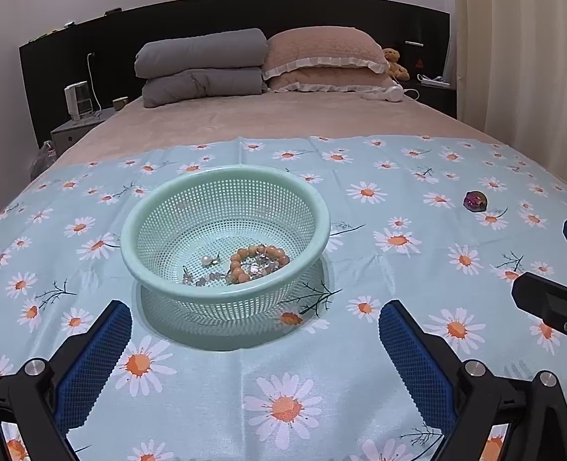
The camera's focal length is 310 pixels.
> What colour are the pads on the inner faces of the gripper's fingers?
Dark blue
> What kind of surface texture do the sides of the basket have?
Perforated with many small holes
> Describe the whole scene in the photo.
A pale green basket holding beaded jewellery sits on a light blue, flower-printed cloth, with a small dark purplish object off to the right. Behind it is a bed with pillows, folded grey bedding and a dark headboard, and a teddy bear sits near the pillows. Black gripper fingers with blue pads reach in from the bottom corners.
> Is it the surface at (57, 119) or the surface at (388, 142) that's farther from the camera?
surface at (57, 119)
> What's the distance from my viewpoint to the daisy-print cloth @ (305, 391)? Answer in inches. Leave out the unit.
8.6
